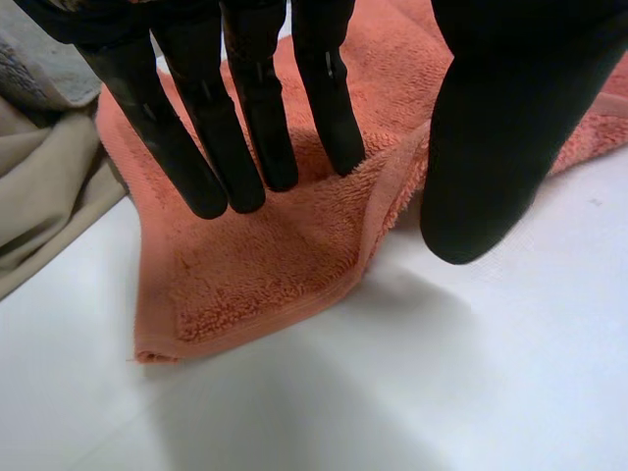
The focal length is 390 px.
the beige cloth near 49,196 distance from the spot at 83,161 = 0.036 metres.
estimated 3D distance, the spot at 66,119 to the spot at 31,176 = 0.056 metres.
the spot at 72,110 camera distance = 0.255 metres.
the beige cloth near 49,196 distance from lens = 0.215 metres.
